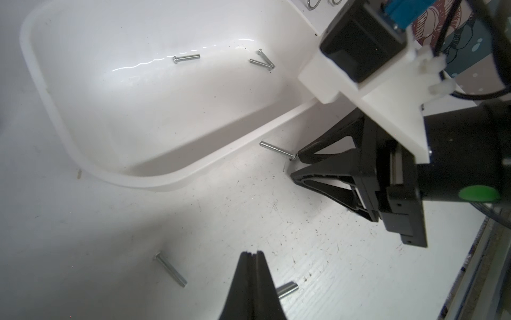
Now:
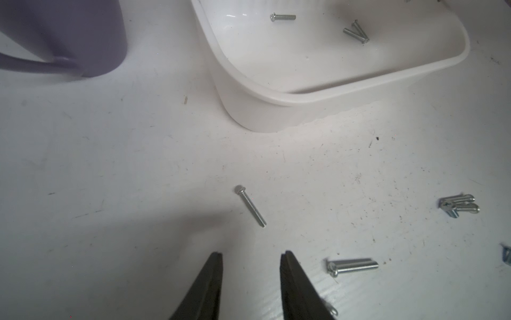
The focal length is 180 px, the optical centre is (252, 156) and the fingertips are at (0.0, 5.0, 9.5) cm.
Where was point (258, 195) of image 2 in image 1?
[176, 255]
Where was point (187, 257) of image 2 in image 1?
out of view
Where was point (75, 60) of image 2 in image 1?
out of view
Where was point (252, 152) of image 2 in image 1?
[165, 211]
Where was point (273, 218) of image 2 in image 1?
[193, 274]
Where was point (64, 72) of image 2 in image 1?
out of view
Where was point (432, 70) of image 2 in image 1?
[315, 103]
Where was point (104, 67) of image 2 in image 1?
out of view
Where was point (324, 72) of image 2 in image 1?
[231, 110]
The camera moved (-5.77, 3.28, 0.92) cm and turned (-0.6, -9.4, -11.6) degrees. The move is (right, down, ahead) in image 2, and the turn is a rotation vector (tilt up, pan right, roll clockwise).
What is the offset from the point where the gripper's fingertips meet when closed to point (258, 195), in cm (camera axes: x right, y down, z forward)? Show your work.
Match in image 1: (176, 255)
Lens distortion: small
Without the rotation = (176, 255) rotated by (0.6, 9.4, 11.6) degrees = (192, 233)
Parallax in x = 192 - 258 = -66 px
Pixels from centre = 192 - 252 = -60 px
Depth = (focal length × move right - pixels from centre × move ahead) / parallax = (180 × (-5.77) - (-60) × 0.92) / (-66) = (-1038.6 - (-55.2)) / (-66) = -983.4 / (-66) = 14.9 cm
Right of the camera ≈ 0.5 cm
Down from the camera ≈ 3.0 cm
From the fingertips = (right, down, depth) - fingertips = (0.5, 3.0, 14.9) - (0.0, 5.0, 9.5) = (0.5, -2.0, 5.4) cm
Would the fingertips close on that exact spot? no
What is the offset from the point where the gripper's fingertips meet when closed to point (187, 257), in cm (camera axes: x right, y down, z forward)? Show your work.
Match in image 1: out of view, so can't triangulate
Depth by eye ≈ 12.5 cm
Right of the camera ≈ -4.5 cm
Down from the camera ≈ 6.6 cm
From the fingertips = (right, down, depth) - fingertips = (-4.5, 6.6, 12.5) - (0.0, 5.0, 9.5) = (-4.5, 1.6, 3.0) cm
Would the fingertips close on that exact spot? no
